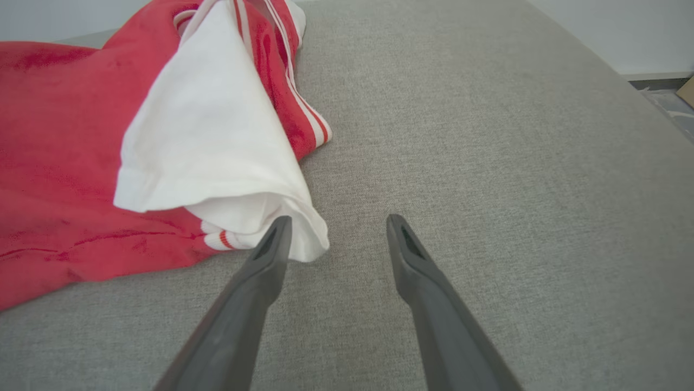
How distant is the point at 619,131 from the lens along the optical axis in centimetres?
20.0

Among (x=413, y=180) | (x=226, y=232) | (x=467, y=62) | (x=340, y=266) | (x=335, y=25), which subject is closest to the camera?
(x=226, y=232)

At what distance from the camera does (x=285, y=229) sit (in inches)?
4.04

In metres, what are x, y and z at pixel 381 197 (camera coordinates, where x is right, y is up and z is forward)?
(0.022, 0.012, 0.168)

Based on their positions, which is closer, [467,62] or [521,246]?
[521,246]

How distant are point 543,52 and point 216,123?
31.1 cm

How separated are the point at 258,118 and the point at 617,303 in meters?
0.21

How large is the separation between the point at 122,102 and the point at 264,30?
10.2 cm

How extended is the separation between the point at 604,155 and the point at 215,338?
26.0 centimetres

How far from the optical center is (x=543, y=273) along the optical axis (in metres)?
0.14

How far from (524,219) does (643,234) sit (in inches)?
3.02

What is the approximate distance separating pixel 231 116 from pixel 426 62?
0.19m

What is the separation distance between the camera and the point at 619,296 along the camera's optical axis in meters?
0.14

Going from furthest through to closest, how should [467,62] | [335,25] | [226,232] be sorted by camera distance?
[335,25]
[467,62]
[226,232]

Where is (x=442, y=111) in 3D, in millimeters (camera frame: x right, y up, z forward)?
(73, 80, 203)

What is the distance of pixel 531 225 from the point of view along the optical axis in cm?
15.7

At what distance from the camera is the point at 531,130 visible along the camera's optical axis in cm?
19.5

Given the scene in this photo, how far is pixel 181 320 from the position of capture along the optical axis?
14.0cm

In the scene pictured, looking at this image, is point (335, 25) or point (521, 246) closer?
point (521, 246)

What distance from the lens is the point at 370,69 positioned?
231 millimetres

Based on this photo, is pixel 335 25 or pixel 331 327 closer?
pixel 331 327

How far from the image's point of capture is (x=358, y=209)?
6.51 inches

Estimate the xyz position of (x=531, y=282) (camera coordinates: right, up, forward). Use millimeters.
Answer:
(100, -36, 143)
